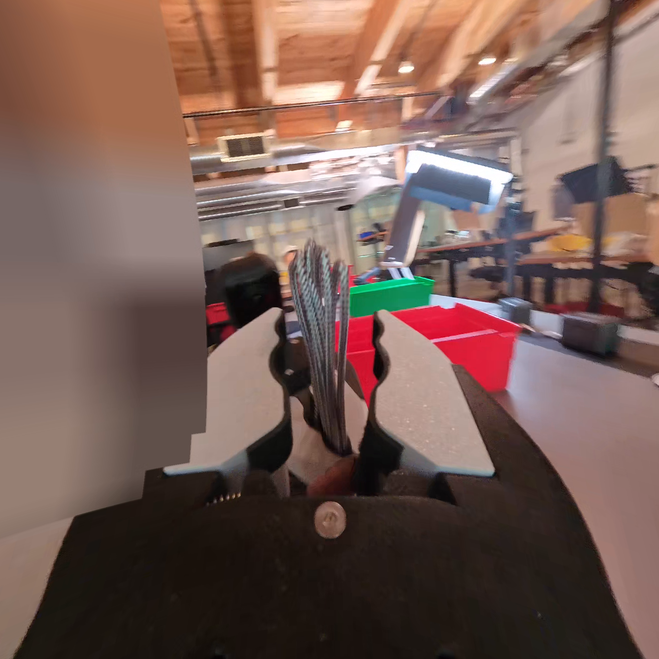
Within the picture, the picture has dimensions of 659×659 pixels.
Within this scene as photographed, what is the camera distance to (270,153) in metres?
4.26

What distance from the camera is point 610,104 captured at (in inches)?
44.70

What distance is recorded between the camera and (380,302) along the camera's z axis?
3.086ft

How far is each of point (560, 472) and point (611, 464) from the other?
0.05m

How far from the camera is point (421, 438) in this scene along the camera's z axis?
69 mm

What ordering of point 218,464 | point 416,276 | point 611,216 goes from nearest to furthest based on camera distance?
point 218,464 < point 416,276 < point 611,216

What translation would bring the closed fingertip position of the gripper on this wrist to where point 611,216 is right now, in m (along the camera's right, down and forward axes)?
(1.541, -0.613, 1.368)

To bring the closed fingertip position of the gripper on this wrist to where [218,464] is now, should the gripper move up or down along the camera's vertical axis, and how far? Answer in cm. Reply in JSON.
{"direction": "down", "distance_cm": 3.9}

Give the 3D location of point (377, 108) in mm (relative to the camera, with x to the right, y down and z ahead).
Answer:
(820, -3751, 4703)

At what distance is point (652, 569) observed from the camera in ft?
0.61

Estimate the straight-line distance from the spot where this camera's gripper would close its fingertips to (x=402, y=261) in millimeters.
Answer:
1114

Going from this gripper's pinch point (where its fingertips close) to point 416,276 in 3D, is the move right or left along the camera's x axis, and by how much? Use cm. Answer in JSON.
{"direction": "right", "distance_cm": 34.5}

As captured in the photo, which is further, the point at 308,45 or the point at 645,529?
the point at 308,45

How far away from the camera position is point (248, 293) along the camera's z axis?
0.639ft

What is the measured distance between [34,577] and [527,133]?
6855mm

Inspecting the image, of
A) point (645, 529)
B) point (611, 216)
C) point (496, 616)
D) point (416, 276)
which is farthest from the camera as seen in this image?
point (611, 216)

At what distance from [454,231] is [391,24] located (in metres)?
2.13

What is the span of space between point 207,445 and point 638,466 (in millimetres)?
388

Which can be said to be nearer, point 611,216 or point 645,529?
point 645,529

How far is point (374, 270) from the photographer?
1175 mm

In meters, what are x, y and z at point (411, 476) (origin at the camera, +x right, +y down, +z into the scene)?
(0.018, 0.033, 0.062)

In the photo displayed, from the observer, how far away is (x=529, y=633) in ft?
0.13

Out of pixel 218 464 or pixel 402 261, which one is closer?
pixel 218 464

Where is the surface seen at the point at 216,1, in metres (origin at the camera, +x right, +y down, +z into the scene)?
(-1.065, -3.097, 2.611)

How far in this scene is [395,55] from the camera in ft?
12.32

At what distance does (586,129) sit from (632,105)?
21.21 inches

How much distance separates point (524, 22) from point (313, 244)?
539.8 cm
